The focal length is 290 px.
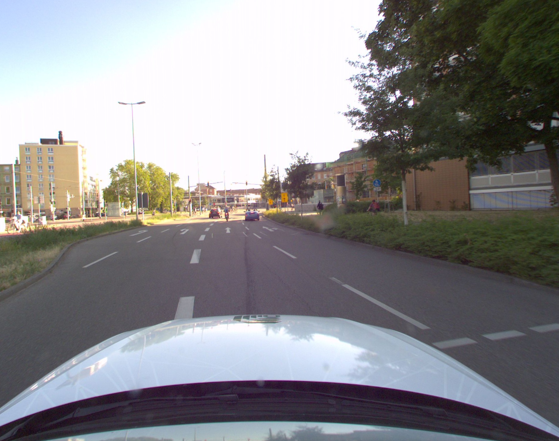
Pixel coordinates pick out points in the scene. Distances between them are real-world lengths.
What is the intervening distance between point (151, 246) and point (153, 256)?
2.73 m

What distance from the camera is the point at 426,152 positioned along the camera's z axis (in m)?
8.61

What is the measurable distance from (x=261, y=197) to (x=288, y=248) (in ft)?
109

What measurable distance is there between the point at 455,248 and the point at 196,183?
153ft

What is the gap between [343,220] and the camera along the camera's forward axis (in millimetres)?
13312

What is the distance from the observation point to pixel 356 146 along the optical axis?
10.9 m

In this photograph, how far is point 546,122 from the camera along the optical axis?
14.3 meters

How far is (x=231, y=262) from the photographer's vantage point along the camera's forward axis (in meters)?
8.20

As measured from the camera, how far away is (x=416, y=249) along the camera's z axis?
831 centimetres

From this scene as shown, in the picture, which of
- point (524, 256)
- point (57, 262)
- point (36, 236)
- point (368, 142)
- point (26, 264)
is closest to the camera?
point (524, 256)

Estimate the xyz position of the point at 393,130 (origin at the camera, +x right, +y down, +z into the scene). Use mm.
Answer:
(3339, -2664, 8763)

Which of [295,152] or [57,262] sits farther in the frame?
[295,152]

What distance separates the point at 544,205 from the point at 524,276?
22.3m

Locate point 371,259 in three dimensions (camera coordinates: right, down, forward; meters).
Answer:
(2.52, 1.05, 8.41)

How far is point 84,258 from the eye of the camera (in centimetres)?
895

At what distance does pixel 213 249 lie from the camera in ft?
34.7

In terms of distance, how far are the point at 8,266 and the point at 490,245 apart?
11612 millimetres

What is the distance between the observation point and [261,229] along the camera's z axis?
788 inches

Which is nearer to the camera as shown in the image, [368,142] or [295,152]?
[368,142]

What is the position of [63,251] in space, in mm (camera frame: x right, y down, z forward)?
(-7930, 1109, 9864)

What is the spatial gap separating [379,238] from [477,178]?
21176 millimetres

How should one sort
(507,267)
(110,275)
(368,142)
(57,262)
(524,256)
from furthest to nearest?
(368,142) > (57,262) > (110,275) > (507,267) > (524,256)

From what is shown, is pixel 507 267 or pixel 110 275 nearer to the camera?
pixel 507 267
